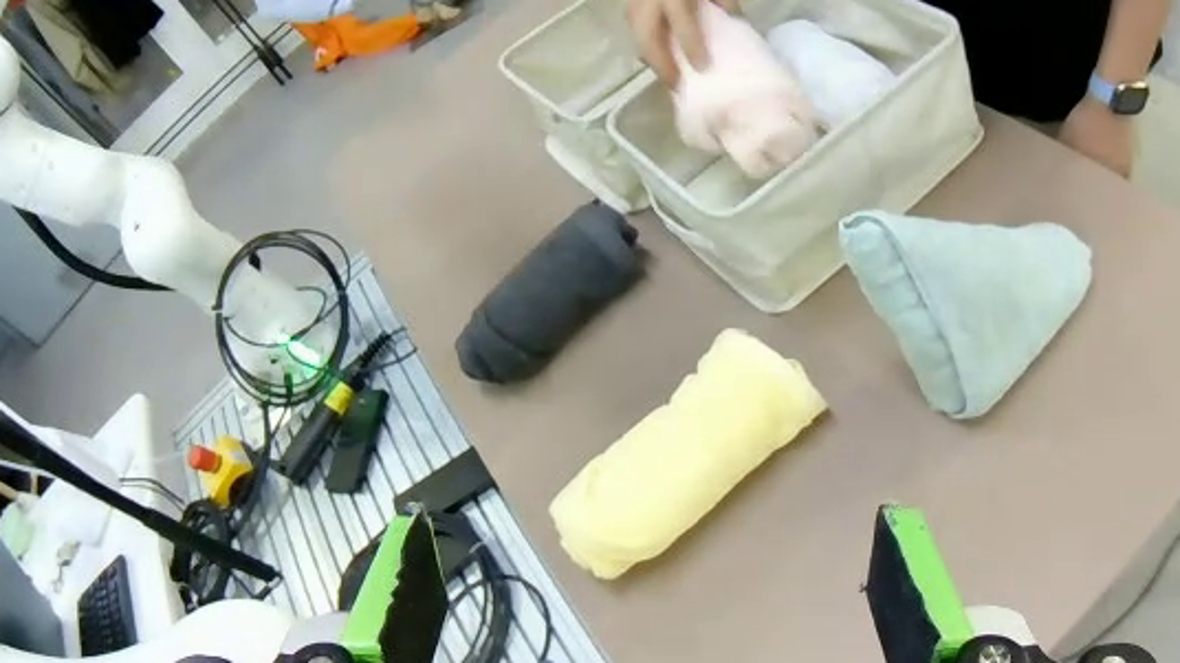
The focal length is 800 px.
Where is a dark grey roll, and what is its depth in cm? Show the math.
Position in the image: (586, 263)
Endpoints: (465, 373), (628, 225)
Apparent size = √((628 − 465)² + (373 − 225)²) = 220 px
True size ≈ 21.3 cm
Depth = focal length × true size ÷ apparent size = 800 × 21.3 ÷ 220 = 77.5 cm
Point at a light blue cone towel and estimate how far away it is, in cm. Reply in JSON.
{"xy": [974, 298], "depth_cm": 50.2}
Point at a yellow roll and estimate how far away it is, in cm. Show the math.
Position in the image: (747, 401)
Endpoints: (570, 556), (787, 359)
Apparent size = √((787 − 570)² + (556 − 359)²) = 293 px
True size ≈ 22.1 cm
Depth = focal length × true size ÷ apparent size = 800 × 22.1 ÷ 293 = 60.3 cm
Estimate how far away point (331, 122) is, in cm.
325.1
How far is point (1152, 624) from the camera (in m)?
1.083
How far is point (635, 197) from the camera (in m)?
0.837
